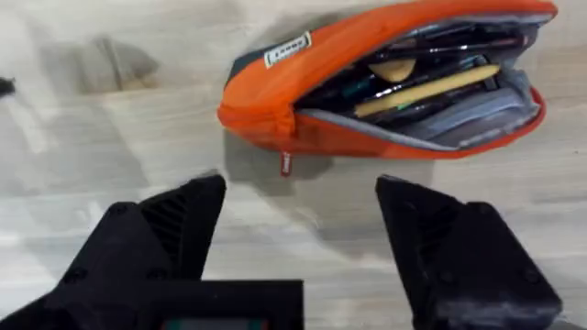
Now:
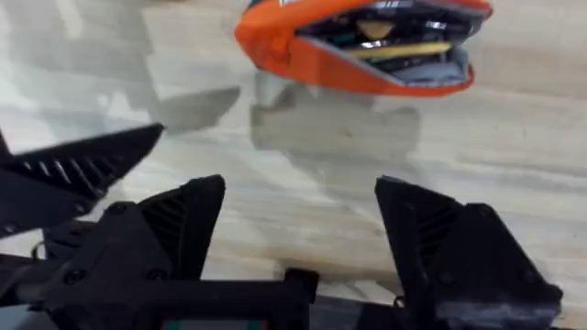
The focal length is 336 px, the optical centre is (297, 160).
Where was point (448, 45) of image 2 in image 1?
[494, 68]
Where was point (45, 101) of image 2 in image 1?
[25, 228]
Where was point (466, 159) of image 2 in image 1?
[545, 198]
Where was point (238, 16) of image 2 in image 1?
[220, 90]
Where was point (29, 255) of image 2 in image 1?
out of view
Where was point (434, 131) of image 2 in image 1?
[494, 172]
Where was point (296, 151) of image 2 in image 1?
[325, 230]
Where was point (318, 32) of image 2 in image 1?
[322, 89]
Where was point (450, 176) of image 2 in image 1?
[528, 223]
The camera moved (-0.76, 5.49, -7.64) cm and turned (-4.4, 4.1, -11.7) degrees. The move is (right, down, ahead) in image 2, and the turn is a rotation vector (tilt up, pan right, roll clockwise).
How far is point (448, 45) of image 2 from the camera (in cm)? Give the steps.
Match in image 1: (494, 68)
Lens distortion: small
Corrected for the turn = (494, 68) rotated by (4.4, -4.1, 11.7) degrees = (483, 83)
Parallax in y = 83 - 45 = 38 px
Pixels from centre = 83 - 160 = -77 px
Depth = (focal length * move down - pixels from centre * move ahead) / parallax = (336 * 5.49 - (-77) * (-7.64)) / 38 = (1844.64 - 588.28) / 38 = 1256.36 / 38 = 33.1 cm
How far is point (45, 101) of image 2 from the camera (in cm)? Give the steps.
Match in image 1: (25, 228)
Lens distortion: small
Corrected for the turn = (25, 228) rotated by (4.4, -4.1, 11.7) degrees = (-21, 143)
Parallax in x = -21 - 45 = -66 px
Pixels from centre = -21 - 297 = -318 px
Depth = (focal length * move right - pixels from centre * move ahead) / parallax = (336 * (-0.76) - (-318) * (-7.64)) / (-66) = (-255.36 - 2429.52) / (-66) = -2684.88 / (-66) = 40.7 cm
